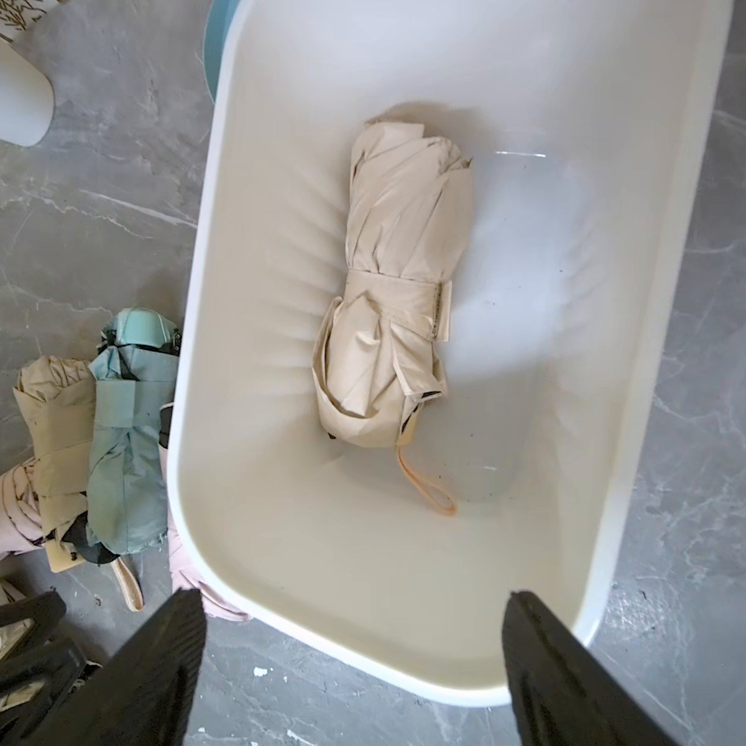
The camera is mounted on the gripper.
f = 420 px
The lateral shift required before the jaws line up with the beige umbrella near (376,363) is 1.7 centimeters right.
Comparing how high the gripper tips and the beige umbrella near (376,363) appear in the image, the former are lower.
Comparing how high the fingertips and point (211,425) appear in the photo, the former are lower.
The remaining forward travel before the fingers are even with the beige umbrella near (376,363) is 14.6 centimeters.
